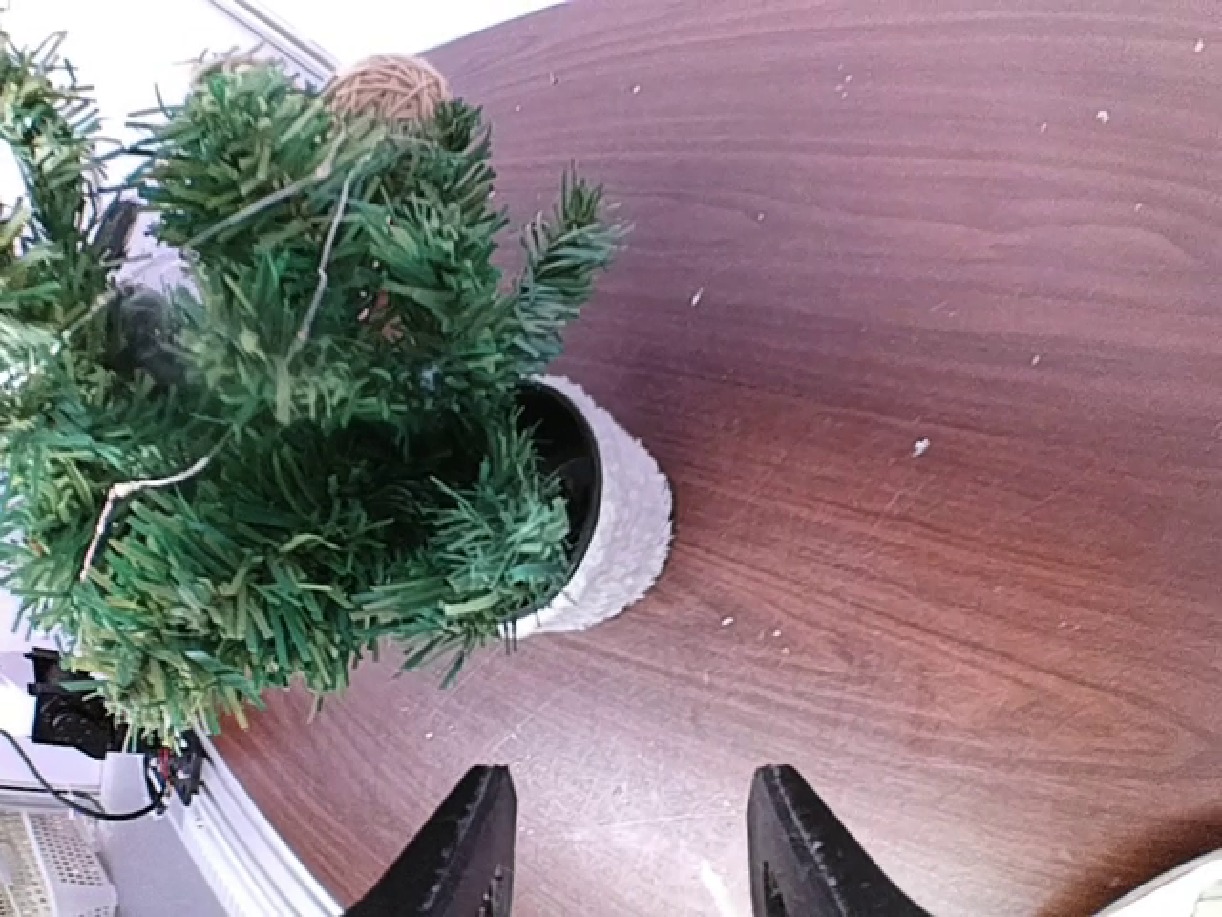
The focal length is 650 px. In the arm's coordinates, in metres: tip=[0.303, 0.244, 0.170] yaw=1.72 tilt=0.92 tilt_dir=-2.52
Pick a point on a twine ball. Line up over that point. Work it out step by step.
Twine ball: pixel (401, 90)
Where the gripper would land: (848, 729)
Gap right in the image ~ -0.068 m
Gap up in the image ~ 0.192 m
Image right, in the arm's axes = (cos(yaw), sin(yaw)) = (cos(1.72), sin(1.72)) = (-0.149, 0.989)
Image up, in the arm's axes = (-sin(yaw), cos(yaw)) = (-0.989, -0.149)
Move = gap right * image right + gap up * image up = -0.068 * (-0.149, 0.989) + 0.192 * (-0.989, -0.149) = (-0.180, -0.096) m
New position = tip + move = (0.303, 0.244) + (-0.180, -0.096) = (0.123, 0.148) m
Length of the move = sqrt((-0.180)**2 + (-0.096)**2) = 0.204 m
Lined up already (within 0.02 m)? 0.204 >= 0.02, so no
